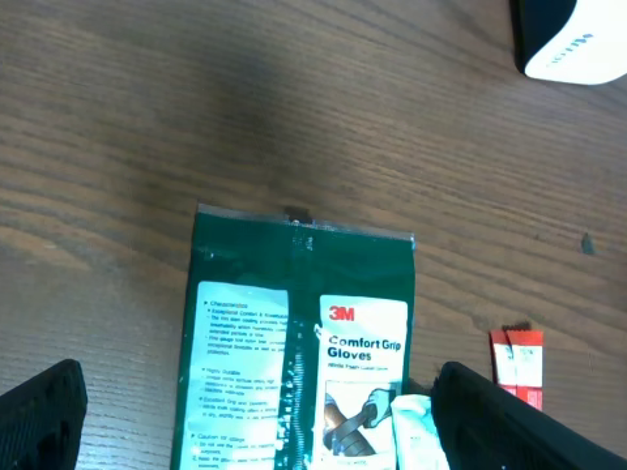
**Identify whether the red packet at [516, 344] is left or right of the gripper in the image. Answer in JSON.**
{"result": "right"}

**The red packet at [516, 344] is how far from the camera, in centimeters? Answer in JSON.**
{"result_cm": 27.4}

